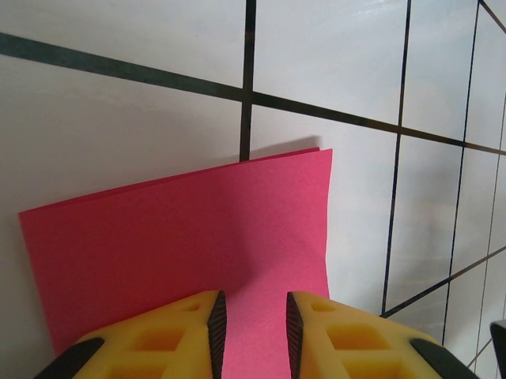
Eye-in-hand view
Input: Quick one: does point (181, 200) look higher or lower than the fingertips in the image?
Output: Higher.
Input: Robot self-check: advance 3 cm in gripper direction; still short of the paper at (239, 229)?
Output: No.
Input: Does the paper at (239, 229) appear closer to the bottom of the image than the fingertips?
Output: No.
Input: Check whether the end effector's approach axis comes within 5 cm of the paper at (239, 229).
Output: Yes.
